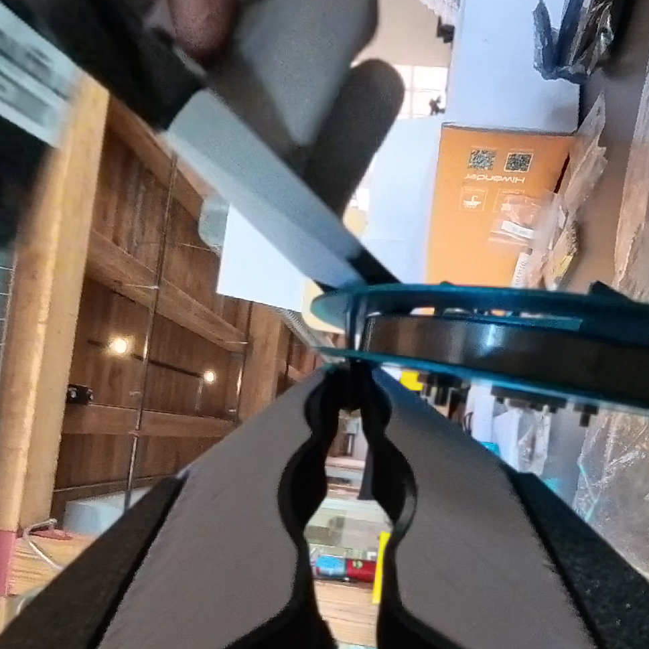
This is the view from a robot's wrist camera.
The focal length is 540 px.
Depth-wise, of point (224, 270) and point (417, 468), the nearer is point (417, 468).
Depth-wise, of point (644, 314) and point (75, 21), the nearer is point (644, 314).
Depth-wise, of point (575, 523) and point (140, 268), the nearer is point (575, 523).
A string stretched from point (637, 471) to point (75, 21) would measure 9 inches.
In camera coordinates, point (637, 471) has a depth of 8 inches.
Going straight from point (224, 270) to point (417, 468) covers 54 inches.
